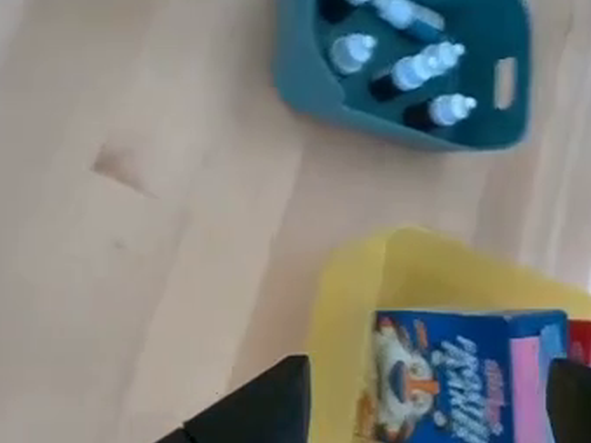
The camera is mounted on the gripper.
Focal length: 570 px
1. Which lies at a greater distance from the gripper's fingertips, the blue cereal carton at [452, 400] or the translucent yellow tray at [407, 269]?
the translucent yellow tray
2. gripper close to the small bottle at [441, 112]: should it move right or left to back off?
left
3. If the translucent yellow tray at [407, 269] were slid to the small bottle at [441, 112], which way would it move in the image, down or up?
up
